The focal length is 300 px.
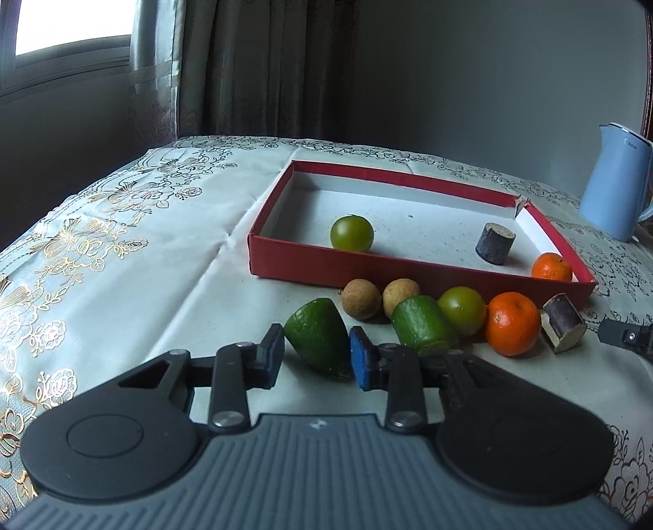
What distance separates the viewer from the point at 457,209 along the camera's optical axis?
1.146 feet

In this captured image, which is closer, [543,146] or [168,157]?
[168,157]

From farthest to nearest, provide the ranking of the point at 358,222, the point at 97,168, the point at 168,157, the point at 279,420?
the point at 97,168
the point at 168,157
the point at 358,222
the point at 279,420

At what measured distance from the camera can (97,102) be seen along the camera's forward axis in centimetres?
53.4

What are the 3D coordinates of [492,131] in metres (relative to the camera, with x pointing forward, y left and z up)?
(0.952, -0.667, 0.488)

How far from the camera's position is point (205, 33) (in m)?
0.530

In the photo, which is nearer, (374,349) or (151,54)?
(374,349)

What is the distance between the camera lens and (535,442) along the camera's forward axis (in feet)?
0.138

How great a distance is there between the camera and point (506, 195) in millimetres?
342

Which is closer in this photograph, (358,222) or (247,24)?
(358,222)

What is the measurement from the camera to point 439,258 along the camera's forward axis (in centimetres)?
25.7

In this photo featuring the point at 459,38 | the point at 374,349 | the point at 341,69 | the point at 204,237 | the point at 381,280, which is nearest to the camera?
the point at 374,349

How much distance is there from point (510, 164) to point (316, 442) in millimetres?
1244

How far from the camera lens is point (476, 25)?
2.565 ft

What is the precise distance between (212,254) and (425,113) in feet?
3.709

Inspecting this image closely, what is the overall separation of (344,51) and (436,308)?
1.274 m

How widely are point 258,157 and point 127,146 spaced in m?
0.454

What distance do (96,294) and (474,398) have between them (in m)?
0.235

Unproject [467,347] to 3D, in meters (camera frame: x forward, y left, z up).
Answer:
(0.175, -0.097, -0.058)

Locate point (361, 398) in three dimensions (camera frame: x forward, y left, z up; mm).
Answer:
(143, -22, -71)

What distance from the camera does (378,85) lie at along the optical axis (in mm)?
1103

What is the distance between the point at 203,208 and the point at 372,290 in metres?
0.209

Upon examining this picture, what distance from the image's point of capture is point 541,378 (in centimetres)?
15.1
